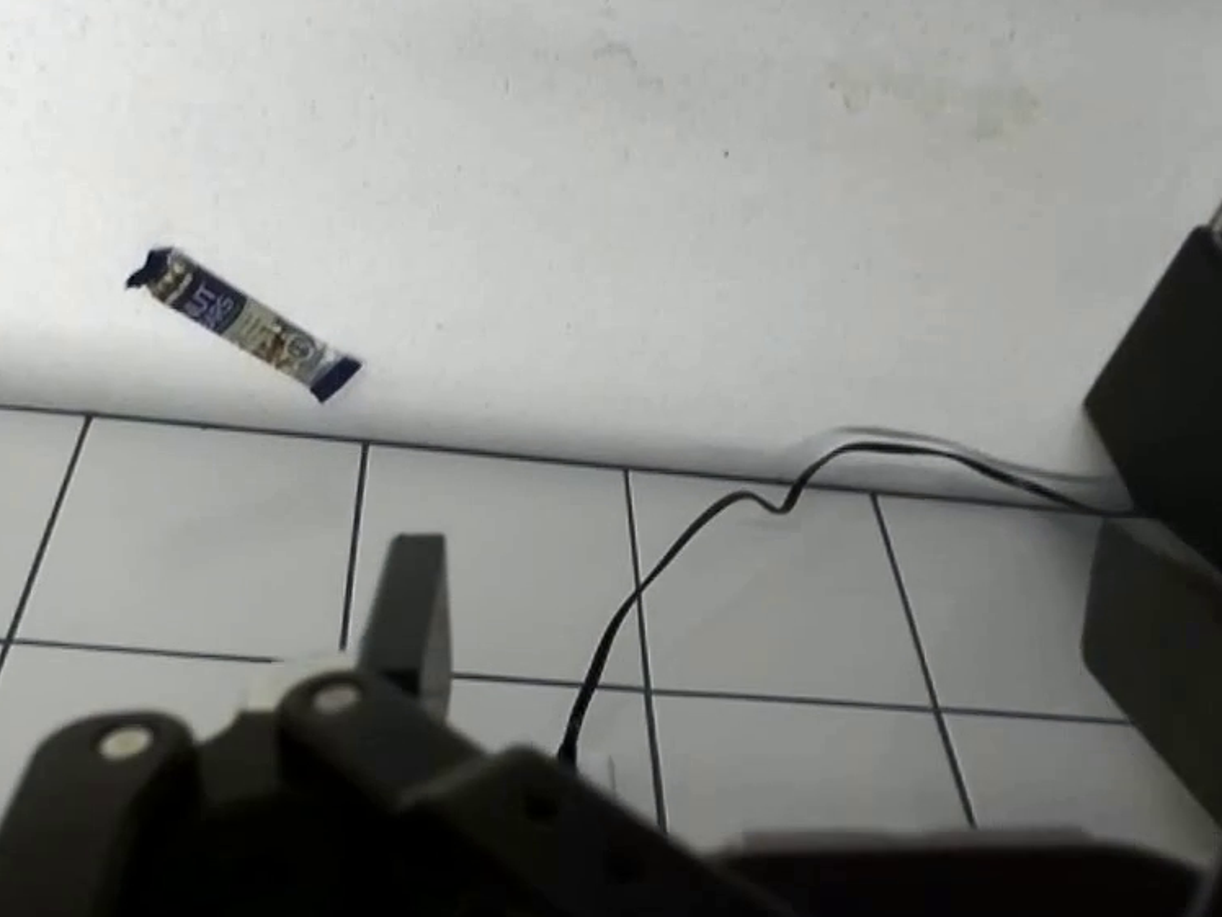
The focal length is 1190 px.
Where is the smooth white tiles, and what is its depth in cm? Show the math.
Position in the image: (188, 541)
Opposite edges: (52, 528), (350, 555)
Size in pixels = √((350 − 52)² + (555 − 528)²) = 299 px
Real size ≈ 19.8 cm
Distance = focal length × real size ÷ size in pixels = 1190 × 19.8 ÷ 299 = 78.8 cm
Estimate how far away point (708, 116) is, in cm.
72.5
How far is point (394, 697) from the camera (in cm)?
11.2
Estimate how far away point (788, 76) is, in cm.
70.8
